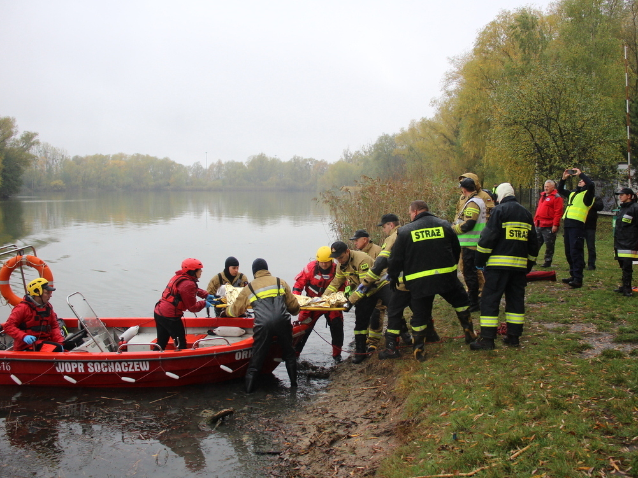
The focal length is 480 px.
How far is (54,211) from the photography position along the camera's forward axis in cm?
4744

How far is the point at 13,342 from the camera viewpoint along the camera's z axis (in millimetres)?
7668

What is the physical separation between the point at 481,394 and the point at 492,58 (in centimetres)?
2841

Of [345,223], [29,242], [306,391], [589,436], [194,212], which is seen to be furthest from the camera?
[194,212]

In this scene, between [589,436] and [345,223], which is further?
[345,223]

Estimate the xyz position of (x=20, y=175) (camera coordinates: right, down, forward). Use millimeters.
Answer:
(-37357, -7985, 62403)

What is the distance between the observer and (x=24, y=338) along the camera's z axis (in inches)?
281

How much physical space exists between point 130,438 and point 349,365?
3213mm

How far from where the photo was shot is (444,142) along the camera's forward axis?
36925 millimetres

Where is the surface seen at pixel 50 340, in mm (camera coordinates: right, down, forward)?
(-4044, 1540, 7505)

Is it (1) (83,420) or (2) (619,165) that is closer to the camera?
(1) (83,420)

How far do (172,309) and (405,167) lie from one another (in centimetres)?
1886

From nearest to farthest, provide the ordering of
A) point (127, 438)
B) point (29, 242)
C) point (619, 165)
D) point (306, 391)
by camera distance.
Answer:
1. point (127, 438)
2. point (306, 391)
3. point (619, 165)
4. point (29, 242)

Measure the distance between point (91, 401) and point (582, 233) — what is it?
8.43m

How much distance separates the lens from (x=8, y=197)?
213 ft

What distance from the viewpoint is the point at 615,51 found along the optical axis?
23830 mm

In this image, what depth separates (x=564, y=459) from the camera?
3.29m

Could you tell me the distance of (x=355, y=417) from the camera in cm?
545

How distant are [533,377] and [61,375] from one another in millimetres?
6389

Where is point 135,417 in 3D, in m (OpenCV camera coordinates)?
(-2.40, 2.34, 6.45)

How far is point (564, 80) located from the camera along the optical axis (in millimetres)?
19159

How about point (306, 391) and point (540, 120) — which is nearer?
point (306, 391)

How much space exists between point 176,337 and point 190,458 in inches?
92.4
